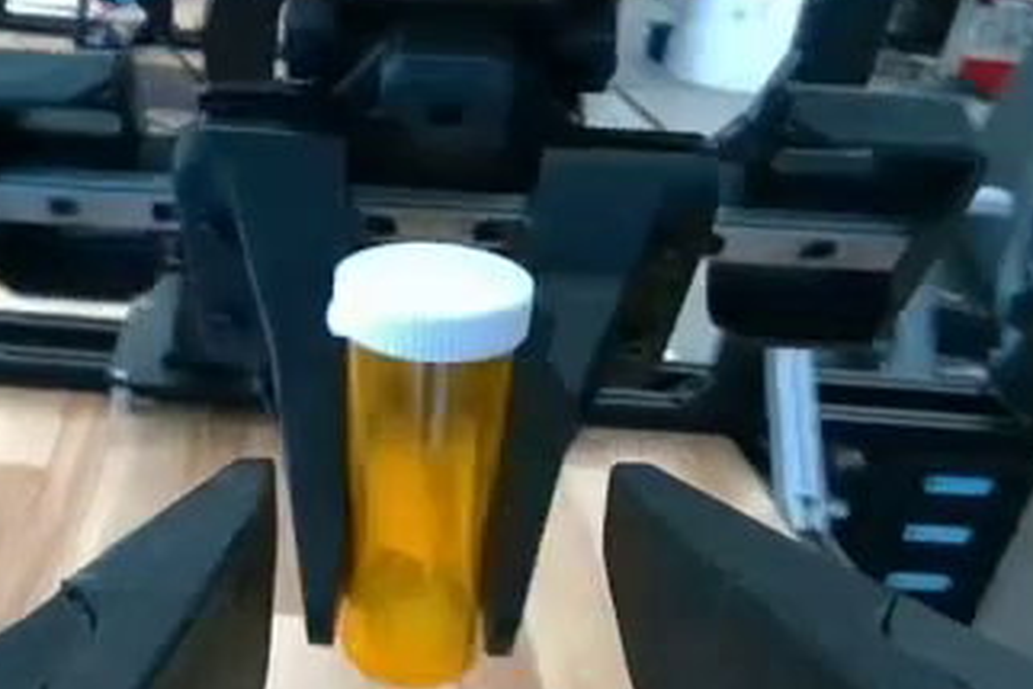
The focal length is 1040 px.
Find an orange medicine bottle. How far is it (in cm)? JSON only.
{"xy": [428, 318], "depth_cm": 12.5}
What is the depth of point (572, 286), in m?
0.172
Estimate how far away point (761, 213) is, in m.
0.194
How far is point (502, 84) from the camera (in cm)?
18.2
